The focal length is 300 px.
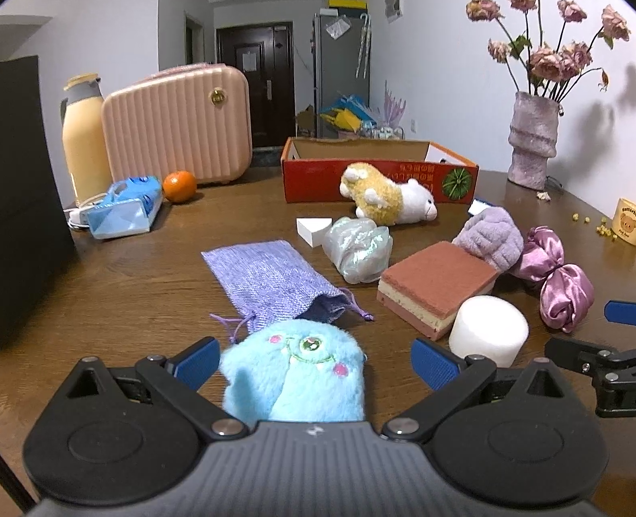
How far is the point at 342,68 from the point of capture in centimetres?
257.9

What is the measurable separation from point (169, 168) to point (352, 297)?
1.521 feet

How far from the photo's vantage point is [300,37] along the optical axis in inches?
145.29

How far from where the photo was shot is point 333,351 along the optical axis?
0.168m

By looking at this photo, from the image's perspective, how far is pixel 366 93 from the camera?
2.734m

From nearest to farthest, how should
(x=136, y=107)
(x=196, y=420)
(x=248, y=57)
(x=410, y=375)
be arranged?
(x=196, y=420)
(x=410, y=375)
(x=136, y=107)
(x=248, y=57)

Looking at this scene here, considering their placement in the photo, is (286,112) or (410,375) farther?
(286,112)

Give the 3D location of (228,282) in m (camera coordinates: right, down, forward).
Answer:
(-0.074, 0.020, 0.242)

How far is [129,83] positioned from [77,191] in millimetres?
2368

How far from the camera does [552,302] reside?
0.203 meters

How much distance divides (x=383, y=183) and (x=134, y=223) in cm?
35.4

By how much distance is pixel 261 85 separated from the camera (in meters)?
4.051

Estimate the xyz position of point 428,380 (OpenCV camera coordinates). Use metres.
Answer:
(0.048, 0.052, 0.116)

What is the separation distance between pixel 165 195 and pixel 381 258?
404 mm

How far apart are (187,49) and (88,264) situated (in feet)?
12.343

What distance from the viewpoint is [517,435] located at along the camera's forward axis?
0.153ft

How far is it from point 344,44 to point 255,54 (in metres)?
2.058

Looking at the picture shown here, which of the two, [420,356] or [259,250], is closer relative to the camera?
[420,356]

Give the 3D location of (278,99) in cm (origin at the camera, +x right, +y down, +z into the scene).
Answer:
(-61.3, -247.3, 421.2)

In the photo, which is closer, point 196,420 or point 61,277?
point 196,420

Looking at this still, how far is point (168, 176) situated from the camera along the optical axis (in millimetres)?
476

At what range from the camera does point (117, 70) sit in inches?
74.22

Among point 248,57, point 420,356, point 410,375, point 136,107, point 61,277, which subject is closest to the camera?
point 420,356
